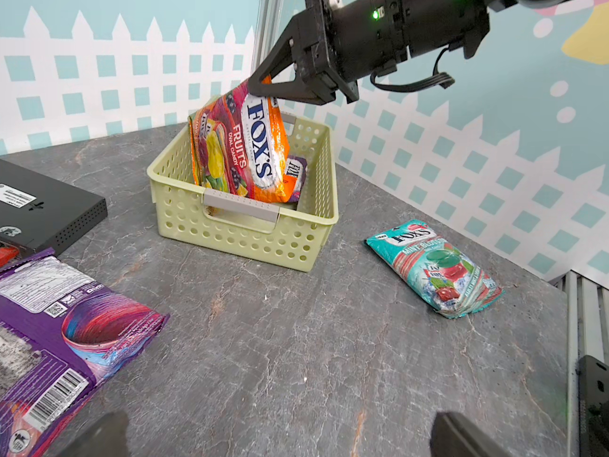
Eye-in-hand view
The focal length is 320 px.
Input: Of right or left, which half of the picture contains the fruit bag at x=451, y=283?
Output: right
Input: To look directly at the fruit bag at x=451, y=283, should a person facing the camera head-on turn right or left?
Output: left
